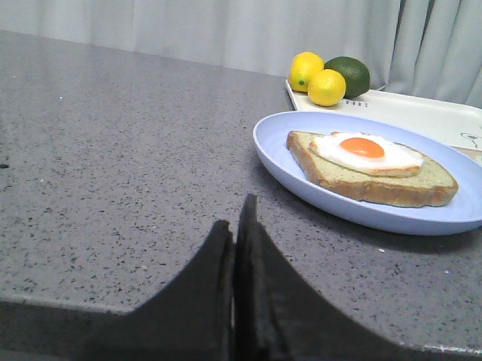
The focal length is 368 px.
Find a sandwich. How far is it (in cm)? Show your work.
Position in the image: (369, 167)
Opposite edges: (291, 155), (456, 181)
Size in the image = √((456 − 291)² + (181 − 155)²) = 167 px
Real size ≈ 15.2 cm
Distance = focal length × real size ÷ size in the image = 368 × 15.2 ÷ 167 = 33.5 cm
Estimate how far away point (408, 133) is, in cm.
43.4
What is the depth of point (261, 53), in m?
0.77
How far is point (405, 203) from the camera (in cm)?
31.9
